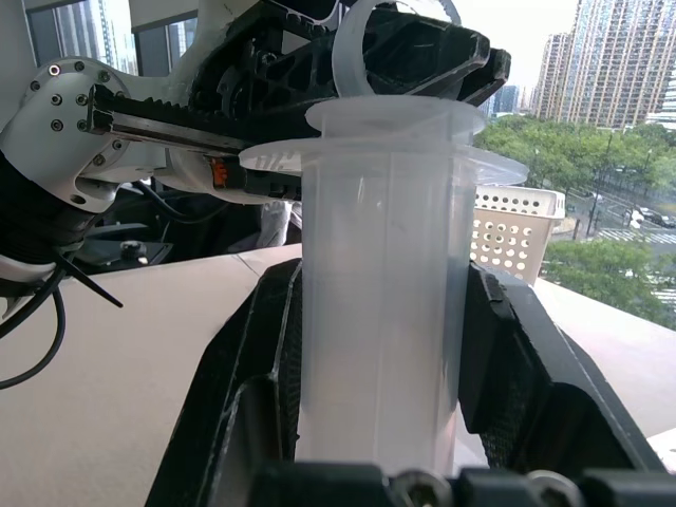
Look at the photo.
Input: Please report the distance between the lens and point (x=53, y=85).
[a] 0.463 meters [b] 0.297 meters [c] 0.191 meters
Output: [c]
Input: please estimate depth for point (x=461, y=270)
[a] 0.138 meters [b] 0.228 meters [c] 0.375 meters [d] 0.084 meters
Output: [d]
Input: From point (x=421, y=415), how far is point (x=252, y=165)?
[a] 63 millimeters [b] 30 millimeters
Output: [a]
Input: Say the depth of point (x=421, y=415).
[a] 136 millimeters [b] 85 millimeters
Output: [b]
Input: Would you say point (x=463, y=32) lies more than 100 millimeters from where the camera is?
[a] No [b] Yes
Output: [a]
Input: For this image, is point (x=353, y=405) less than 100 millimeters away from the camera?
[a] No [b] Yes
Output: [b]
